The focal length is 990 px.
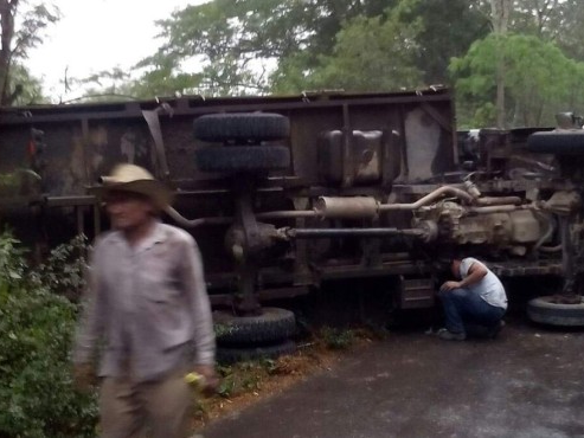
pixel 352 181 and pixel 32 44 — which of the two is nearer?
pixel 352 181

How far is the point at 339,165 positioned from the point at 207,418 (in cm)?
328

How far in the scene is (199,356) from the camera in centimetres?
463

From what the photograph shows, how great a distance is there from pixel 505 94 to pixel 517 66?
3.11 meters

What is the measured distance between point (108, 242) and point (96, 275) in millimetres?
177

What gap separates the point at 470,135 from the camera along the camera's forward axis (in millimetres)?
11500

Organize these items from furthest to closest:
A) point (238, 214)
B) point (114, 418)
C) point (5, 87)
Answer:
point (5, 87) → point (238, 214) → point (114, 418)

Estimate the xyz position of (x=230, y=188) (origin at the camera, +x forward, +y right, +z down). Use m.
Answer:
(9.05, -0.56, -0.28)

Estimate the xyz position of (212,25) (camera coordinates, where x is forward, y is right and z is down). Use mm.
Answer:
(29866, -2390, -5835)

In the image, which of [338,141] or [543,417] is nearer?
[543,417]

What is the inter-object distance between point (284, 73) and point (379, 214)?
17.8 meters

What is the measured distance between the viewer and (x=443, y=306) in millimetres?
9824

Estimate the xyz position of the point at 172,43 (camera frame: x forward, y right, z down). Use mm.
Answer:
(30720, -3703, -5447)

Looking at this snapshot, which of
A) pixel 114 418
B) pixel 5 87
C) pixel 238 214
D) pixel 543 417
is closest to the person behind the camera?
pixel 114 418

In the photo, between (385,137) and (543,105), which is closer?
(385,137)

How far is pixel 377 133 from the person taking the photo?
989 centimetres

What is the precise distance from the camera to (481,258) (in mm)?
10392

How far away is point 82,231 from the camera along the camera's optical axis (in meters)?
8.89

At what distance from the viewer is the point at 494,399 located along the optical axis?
7.69 metres

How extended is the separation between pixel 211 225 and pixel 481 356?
2.77 meters

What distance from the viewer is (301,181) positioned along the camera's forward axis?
9711mm

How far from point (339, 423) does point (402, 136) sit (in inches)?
164

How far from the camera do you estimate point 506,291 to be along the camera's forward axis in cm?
1084
